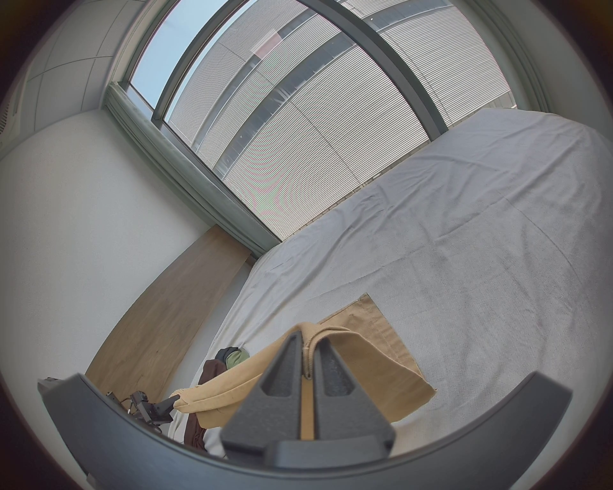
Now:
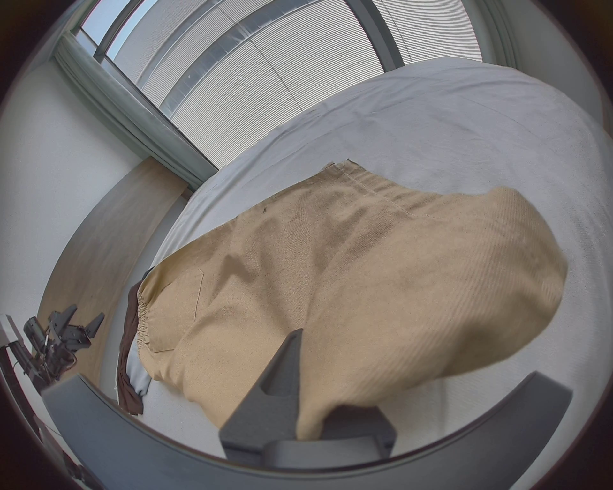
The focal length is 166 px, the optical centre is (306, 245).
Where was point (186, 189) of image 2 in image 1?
[249, 256]
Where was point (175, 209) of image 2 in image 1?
[239, 275]
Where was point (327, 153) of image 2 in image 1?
[406, 292]
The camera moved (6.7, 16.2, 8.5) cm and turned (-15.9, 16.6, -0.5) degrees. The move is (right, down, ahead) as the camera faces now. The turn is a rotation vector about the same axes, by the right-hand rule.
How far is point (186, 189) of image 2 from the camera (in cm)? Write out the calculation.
In image 1: (249, 256)
Lens distortion: too large to triangulate
Depth: about 107.0 cm
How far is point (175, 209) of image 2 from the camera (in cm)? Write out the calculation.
In image 1: (239, 275)
Lens distortion: too large to triangulate
Depth: about 96.5 cm
